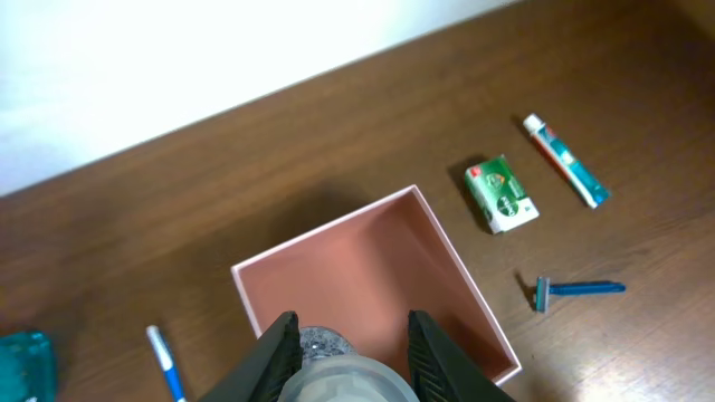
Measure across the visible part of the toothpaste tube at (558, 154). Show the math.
Physical size ≈ 14.5 cm
Opposite edges: (525, 119), (601, 201)
Size in pixels = √((601 - 525)² + (201 - 119)²) = 112 px
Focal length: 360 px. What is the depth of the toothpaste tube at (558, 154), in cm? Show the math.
Distance from the camera = focal length × physical size / size in pixels = 360 × 14.5 / 112 = 46.6 cm
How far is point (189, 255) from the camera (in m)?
0.410
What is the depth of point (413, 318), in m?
0.089
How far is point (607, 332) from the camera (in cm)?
41.9
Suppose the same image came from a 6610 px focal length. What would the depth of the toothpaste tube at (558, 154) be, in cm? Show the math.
Distance from the camera = focal length × physical size / size in pixels = 6610 × 14.5 / 112 = 855.8 cm
